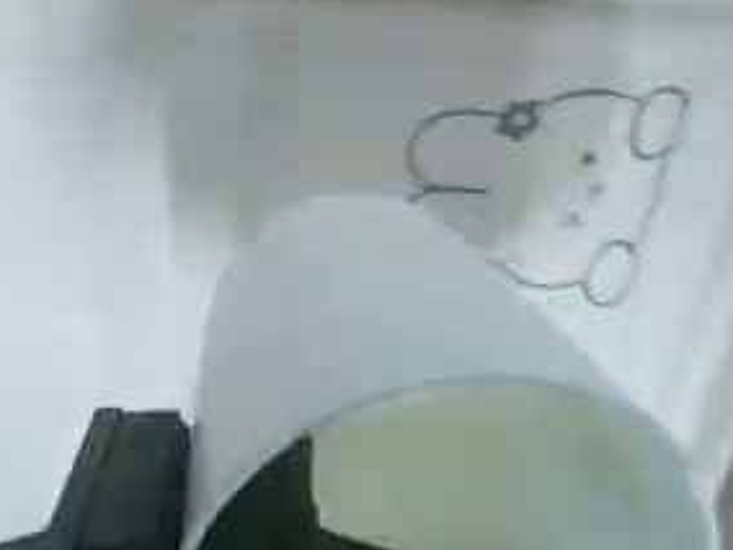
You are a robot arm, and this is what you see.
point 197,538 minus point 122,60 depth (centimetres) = -8
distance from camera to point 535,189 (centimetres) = 24
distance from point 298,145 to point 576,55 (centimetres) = 6
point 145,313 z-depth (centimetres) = 24
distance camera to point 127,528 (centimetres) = 12
